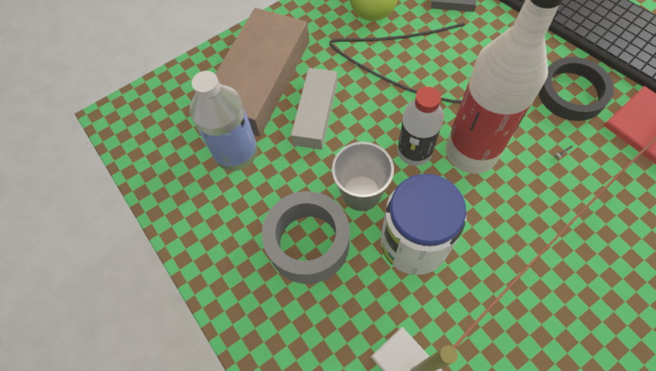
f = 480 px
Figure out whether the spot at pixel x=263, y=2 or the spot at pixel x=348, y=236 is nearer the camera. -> The spot at pixel x=348, y=236
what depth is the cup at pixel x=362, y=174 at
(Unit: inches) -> 26.4 inches
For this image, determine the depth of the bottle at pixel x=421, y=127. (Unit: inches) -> 23.5 inches
